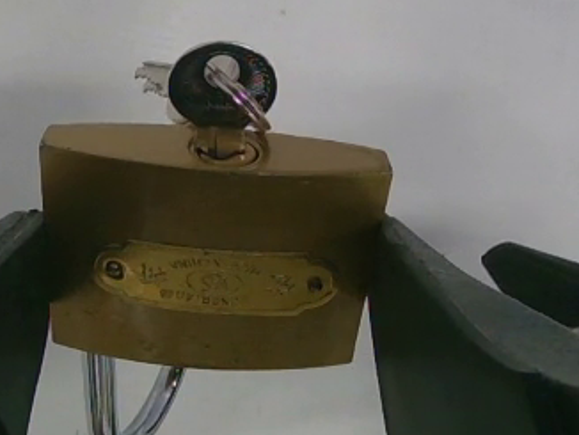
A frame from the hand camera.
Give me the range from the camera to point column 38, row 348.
0.130 m.

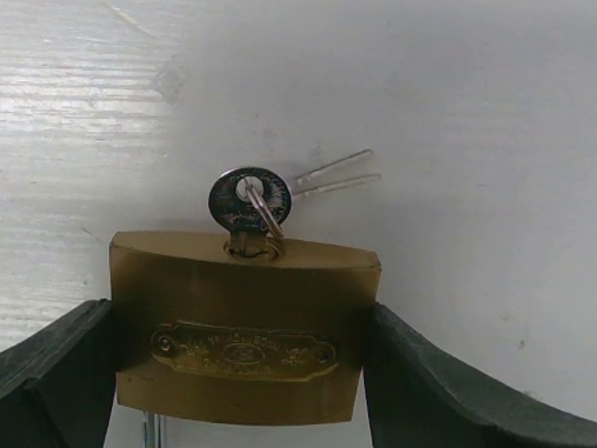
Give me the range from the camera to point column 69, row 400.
0.101 m.

